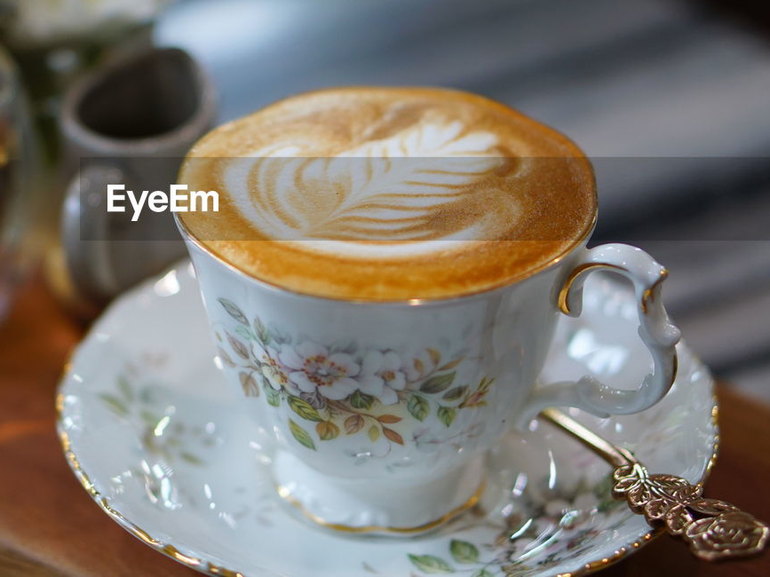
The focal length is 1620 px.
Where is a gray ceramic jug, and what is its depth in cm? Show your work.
Position in the image: (130, 155)
Opposite edges: (83, 314), (162, 49)
Size in the image = sqrt((162 - 83)^2 + (314 - 49)^2) = 277 px
True size: about 7.4 cm
Distance from the camera = focal length * true size / size in the image = 1620 * 7.4 / 277 = 43.3 cm
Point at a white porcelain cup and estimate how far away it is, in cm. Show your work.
Position in the image: (411, 381)
Opposite edges: (247, 404), (677, 339)
Size in the image = sqrt((677 - 247)^2 + (404 - 339)^2) = 435 px
True size: about 9.0 cm
Distance from the camera = focal length * true size / size in the image = 1620 * 9.0 / 435 = 33.5 cm
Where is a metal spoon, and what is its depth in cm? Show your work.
Position in the image: (673, 500)
Opposite edges: (539, 414), (758, 555)
Size in the image = sqrt((758 - 539)^2 + (555 - 414)^2) = 260 px
True size: about 5.3 cm
Distance from the camera = focal length * true size / size in the image = 1620 * 5.3 / 260 = 33.0 cm
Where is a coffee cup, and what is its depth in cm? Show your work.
Position in the image: (401, 293)
Opposite edges: (282, 102), (494, 443)
Size in the image = sqrt((494 - 282)^2 + (443 - 102)^2) = 402 px
True size: about 8.4 cm
Distance from the camera = focal length * true size / size in the image = 1620 * 8.4 / 402 = 33.9 cm
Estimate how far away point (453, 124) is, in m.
0.37
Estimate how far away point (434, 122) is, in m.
0.37
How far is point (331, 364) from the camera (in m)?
0.33
